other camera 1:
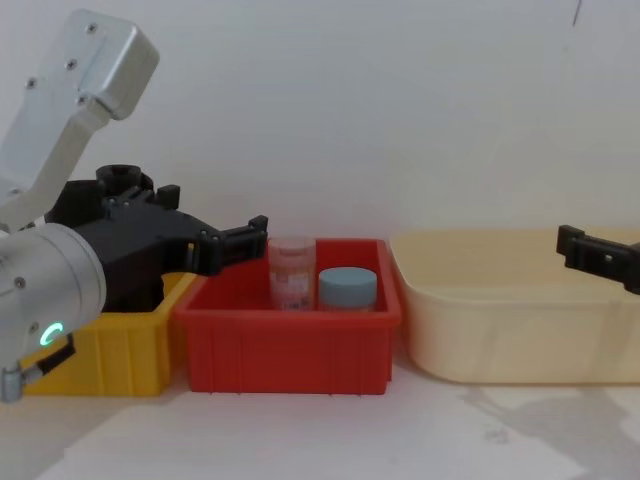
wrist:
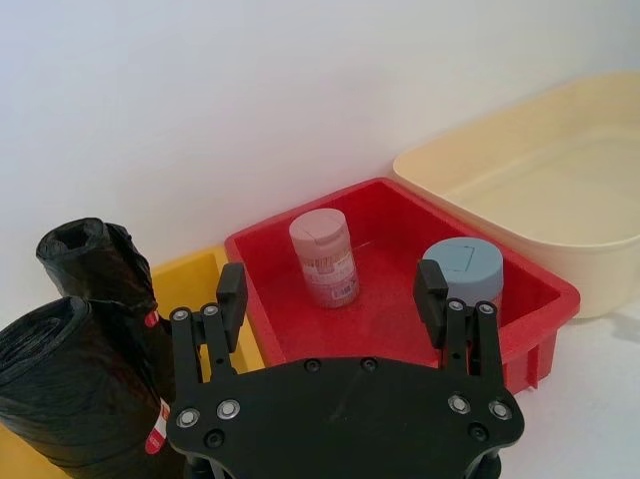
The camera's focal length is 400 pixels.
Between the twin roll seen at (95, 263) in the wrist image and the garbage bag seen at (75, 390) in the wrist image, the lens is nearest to the garbage bag.
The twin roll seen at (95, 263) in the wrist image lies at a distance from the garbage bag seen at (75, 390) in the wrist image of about ten centimetres.
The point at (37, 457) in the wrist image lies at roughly twenty-seven centimetres from the camera.
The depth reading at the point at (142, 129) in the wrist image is thirty-three centimetres.
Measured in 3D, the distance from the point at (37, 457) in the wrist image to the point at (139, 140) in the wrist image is twenty-five centimetres.
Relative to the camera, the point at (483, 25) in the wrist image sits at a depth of forty-six centimetres.
